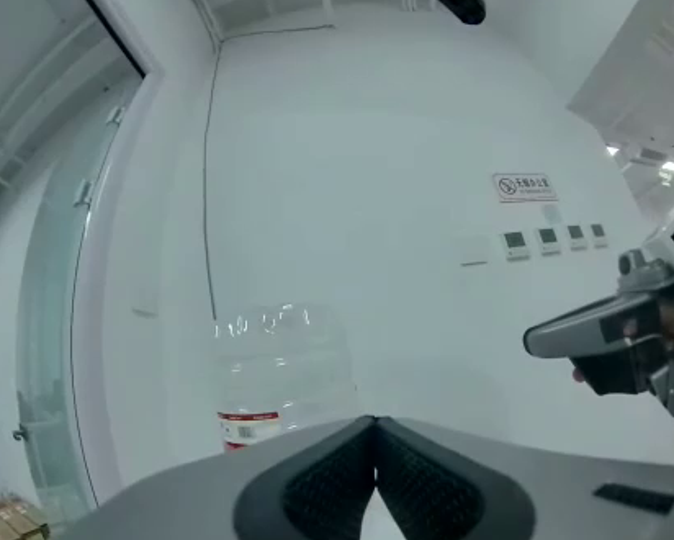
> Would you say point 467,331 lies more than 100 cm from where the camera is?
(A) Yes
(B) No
B
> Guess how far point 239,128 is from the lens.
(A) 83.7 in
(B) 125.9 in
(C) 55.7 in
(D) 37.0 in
D
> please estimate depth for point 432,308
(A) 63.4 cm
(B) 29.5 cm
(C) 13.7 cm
A
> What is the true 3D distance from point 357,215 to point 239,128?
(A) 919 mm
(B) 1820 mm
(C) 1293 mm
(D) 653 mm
D
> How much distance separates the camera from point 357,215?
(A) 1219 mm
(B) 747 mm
B
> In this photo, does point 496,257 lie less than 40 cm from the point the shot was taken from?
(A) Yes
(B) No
B
